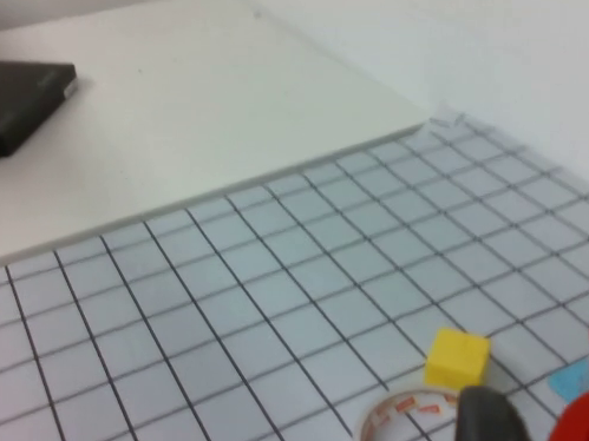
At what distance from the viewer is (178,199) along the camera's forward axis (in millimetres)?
669

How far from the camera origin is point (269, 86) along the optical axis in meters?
0.858

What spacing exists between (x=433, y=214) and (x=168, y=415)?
0.294 meters

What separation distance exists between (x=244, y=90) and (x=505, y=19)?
1.044 ft

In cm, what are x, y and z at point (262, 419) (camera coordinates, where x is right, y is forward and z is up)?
(-2.0, 44.8, -12.6)

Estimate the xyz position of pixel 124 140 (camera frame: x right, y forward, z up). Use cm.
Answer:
(-18.1, 76.3, 8.5)

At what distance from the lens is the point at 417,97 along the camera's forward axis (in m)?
0.812

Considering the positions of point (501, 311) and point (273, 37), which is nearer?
point (501, 311)

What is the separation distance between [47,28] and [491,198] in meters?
0.710

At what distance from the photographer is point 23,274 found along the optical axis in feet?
1.886

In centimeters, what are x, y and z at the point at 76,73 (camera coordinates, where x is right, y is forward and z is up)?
(-26.3, 87.0, 17.7)

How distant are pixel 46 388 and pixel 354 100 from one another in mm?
490

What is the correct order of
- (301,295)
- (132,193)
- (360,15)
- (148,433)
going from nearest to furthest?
1. (148,433)
2. (301,295)
3. (132,193)
4. (360,15)

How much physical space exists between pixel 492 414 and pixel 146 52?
0.916 metres

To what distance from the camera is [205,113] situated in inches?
31.87

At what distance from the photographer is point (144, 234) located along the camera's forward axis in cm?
61.3

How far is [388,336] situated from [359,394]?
0.188ft

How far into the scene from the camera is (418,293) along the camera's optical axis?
0.540 meters

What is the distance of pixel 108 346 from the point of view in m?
0.506

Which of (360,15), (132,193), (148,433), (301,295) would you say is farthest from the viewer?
(360,15)

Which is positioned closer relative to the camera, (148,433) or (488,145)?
(148,433)

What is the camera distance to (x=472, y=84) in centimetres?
72.8

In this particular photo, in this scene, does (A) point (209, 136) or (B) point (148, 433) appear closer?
(B) point (148, 433)
